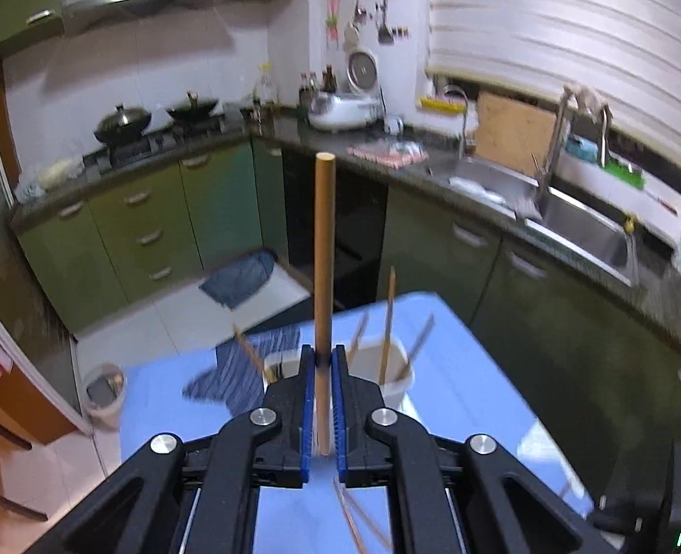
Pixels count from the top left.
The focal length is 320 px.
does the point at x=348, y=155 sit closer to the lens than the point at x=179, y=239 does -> yep
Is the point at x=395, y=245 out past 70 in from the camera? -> nope
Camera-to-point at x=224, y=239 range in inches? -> 67 in
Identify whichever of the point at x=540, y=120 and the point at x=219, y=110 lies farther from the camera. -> the point at x=219, y=110
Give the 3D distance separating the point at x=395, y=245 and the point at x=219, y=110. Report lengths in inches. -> 60 in
